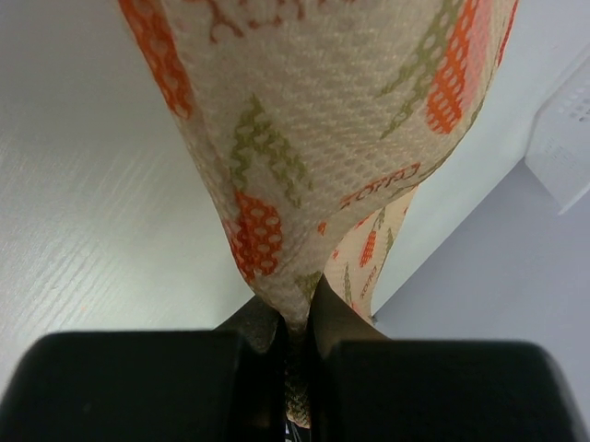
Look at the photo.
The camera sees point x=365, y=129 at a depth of 0.080 m.
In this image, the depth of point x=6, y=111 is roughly 0.100 m.
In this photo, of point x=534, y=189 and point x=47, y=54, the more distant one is point x=534, y=189.
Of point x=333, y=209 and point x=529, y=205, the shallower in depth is point x=333, y=209.
